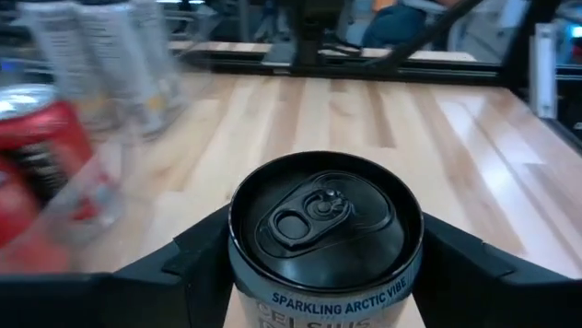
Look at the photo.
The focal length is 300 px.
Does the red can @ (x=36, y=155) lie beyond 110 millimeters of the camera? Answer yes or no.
yes
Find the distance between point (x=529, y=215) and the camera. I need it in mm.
Around 295 millimeters.
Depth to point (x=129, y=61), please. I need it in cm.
Roughly 33.7 centimeters from the viewpoint.
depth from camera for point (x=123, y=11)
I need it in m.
I'd estimate 0.312 meters.
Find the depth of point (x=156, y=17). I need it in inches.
About 14.4 inches from the camera.
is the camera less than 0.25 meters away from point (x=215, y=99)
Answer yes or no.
no
